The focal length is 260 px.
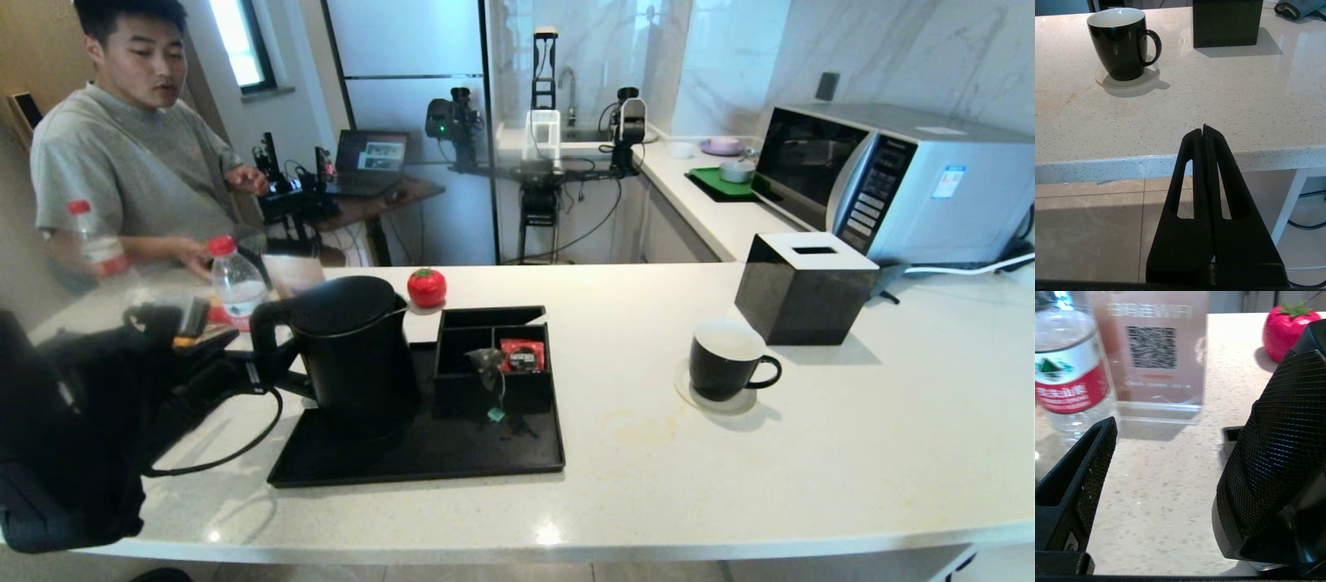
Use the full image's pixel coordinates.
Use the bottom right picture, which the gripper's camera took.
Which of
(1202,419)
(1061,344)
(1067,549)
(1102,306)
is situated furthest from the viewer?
(1202,419)

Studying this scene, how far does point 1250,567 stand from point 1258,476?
0.436 feet

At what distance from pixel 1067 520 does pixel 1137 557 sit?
0.470 ft

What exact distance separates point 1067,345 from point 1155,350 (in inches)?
3.71

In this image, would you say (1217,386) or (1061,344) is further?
(1217,386)

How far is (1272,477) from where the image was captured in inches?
3.65

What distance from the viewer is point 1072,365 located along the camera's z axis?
194 millimetres

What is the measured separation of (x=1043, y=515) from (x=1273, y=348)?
36.5 cm

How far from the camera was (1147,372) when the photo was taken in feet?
0.920

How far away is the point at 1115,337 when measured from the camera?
25.4 cm

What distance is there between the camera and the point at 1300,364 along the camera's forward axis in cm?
7.4

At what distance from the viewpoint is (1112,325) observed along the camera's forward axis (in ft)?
0.808

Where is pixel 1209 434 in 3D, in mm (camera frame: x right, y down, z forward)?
(31, -2, 288)

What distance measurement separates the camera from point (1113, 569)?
199 millimetres

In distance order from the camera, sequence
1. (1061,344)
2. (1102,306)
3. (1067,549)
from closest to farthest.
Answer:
(1067,549) < (1061,344) < (1102,306)

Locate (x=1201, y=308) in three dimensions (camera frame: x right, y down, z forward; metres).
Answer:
(0.018, -0.109, 0.225)

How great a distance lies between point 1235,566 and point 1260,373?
0.258m

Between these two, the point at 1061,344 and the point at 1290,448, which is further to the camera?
the point at 1061,344

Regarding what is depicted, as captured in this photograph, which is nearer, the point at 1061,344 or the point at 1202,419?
the point at 1061,344

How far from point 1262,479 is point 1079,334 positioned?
0.530 feet

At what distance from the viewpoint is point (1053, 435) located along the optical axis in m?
0.290

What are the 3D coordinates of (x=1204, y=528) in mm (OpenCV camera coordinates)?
(21, 77, 218)

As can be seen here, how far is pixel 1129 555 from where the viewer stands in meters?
0.205
